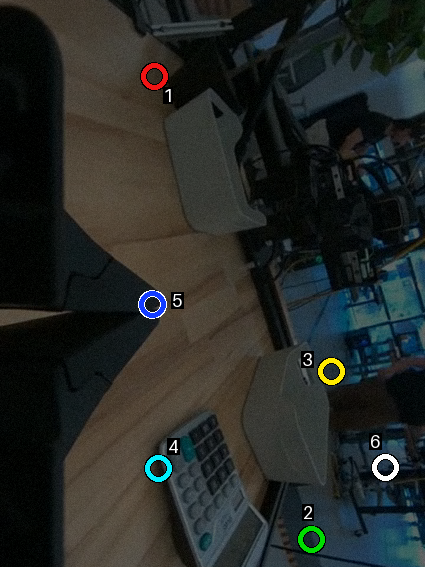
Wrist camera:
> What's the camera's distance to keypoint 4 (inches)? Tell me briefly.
Estimated at 14.2 inches.
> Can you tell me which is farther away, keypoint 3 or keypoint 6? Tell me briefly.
Keypoint 6 is further away.
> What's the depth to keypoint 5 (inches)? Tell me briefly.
Maybe 3.9 inches.
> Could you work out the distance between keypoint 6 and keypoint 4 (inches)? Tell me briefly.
205.5 inches
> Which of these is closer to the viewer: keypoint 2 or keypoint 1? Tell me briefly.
The closer one is keypoint 1.
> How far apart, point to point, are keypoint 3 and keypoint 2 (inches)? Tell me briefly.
About 58.7 inches apart.
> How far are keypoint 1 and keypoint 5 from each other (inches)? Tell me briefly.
roughly 23.2 inches
